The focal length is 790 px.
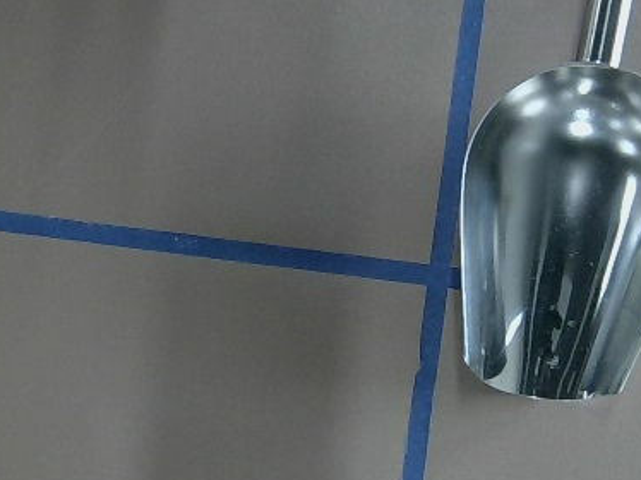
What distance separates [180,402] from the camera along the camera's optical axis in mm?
378

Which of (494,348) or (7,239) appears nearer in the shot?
(494,348)

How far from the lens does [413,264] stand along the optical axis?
1.211 feet

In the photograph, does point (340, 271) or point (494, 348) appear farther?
point (340, 271)

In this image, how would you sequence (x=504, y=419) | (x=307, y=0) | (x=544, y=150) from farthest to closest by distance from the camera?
(x=307, y=0), (x=504, y=419), (x=544, y=150)

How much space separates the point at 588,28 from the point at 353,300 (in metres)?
0.158

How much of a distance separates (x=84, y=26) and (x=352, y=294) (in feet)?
0.608

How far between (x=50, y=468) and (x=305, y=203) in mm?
175

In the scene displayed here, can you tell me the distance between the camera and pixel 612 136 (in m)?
0.323

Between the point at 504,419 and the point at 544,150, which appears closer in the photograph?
the point at 544,150

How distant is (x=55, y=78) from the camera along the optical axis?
0.395 metres

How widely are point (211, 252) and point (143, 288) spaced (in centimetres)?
3.7

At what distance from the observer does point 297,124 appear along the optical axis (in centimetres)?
38.0

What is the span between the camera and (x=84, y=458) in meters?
0.381

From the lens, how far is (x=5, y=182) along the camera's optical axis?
1.296 ft

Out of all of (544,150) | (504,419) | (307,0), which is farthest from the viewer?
(307,0)

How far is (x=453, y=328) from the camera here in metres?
0.365

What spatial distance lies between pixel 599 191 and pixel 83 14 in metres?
0.259

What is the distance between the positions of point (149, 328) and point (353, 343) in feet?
0.320

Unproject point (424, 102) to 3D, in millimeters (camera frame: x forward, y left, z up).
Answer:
(373, -49, 65)

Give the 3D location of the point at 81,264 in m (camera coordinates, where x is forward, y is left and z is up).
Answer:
(0.388, 0.115, -0.012)

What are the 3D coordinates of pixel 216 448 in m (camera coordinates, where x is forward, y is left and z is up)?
(0.374, 0.048, -0.098)

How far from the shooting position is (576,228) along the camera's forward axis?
13.01 inches
